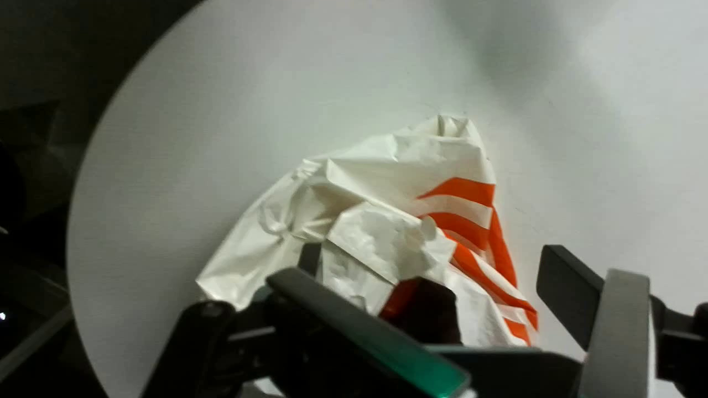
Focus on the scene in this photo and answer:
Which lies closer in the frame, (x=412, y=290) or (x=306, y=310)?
(x=306, y=310)

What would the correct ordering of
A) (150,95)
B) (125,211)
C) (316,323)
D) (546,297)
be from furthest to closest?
1. (125,211)
2. (150,95)
3. (546,297)
4. (316,323)

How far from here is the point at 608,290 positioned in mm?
118

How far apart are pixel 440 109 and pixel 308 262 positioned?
278 millimetres

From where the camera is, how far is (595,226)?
409 mm

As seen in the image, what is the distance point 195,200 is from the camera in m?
0.437

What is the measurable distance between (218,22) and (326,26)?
9.9 centimetres

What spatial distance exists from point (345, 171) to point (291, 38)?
13.4 centimetres

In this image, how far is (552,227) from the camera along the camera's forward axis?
414mm

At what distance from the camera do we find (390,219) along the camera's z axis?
316 mm

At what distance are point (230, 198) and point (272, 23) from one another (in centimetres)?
18.0

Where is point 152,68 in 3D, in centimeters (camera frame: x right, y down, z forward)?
(-19.4, -12.7, 38.7)

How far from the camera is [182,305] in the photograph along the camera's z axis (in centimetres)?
49.9

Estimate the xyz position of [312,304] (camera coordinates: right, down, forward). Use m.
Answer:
(-0.011, 0.027, 0.107)

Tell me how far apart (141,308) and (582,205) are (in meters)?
0.523

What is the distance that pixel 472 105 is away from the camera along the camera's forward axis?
0.377 metres

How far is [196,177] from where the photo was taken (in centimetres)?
42.5

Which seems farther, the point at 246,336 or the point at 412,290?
the point at 412,290

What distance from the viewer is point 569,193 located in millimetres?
399

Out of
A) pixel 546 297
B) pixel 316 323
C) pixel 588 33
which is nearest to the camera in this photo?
pixel 316 323

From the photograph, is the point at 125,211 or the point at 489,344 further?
the point at 125,211

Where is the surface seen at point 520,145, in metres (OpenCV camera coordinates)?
(0.156, -0.053, 0.386)

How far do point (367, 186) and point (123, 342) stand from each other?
0.418 metres
